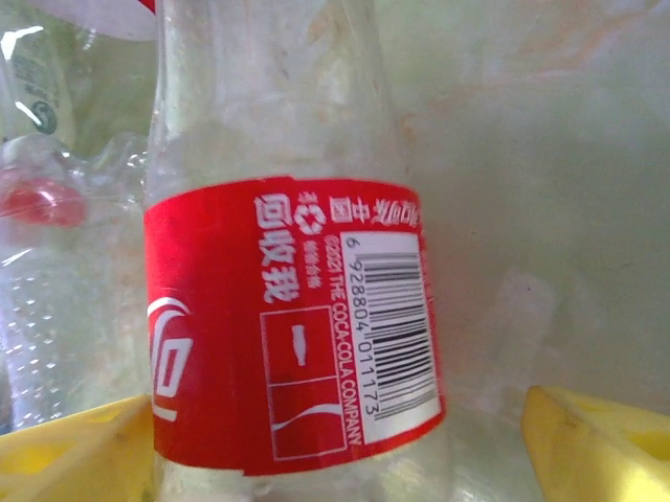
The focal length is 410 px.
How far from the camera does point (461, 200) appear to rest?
0.109 metres

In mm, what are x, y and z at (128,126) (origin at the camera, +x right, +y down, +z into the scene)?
(-92, -55, 178)

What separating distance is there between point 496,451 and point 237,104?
0.101 meters

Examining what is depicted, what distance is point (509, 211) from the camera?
10.3 cm

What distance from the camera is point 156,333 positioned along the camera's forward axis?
72 millimetres

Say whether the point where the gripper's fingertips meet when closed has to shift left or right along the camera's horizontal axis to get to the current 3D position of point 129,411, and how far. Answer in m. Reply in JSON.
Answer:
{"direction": "left", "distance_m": 0.044}

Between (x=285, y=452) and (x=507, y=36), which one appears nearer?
(x=285, y=452)

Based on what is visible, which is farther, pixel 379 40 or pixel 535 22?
pixel 379 40

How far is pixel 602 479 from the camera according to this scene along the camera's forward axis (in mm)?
65

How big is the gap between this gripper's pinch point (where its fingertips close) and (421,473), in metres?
0.035

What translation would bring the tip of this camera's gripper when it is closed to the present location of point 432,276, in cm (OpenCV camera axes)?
(2.4, -3.0, 1.9)

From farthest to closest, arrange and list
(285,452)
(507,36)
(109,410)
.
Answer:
(507,36) → (109,410) → (285,452)

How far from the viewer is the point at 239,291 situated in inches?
2.57

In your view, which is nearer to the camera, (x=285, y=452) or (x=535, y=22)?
(x=285, y=452)

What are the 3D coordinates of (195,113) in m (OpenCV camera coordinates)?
(-0.028, -0.027, 0.080)

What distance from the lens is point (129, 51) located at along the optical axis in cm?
18.1

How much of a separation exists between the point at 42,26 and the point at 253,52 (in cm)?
12.3

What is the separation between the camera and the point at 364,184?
7.5 cm

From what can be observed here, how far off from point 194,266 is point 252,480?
0.115 ft

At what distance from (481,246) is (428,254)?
1.4cm

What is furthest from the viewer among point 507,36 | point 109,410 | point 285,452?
point 507,36

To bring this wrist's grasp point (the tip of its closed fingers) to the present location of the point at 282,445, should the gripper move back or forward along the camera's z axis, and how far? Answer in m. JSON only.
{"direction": "back", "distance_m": 0.031}

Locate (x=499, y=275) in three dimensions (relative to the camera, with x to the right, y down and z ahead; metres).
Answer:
(0.041, 0.006, 0.103)

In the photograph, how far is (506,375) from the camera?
101 millimetres

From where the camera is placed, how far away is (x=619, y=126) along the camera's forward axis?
93 mm

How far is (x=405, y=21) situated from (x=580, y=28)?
0.153ft

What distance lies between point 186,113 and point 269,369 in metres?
0.053
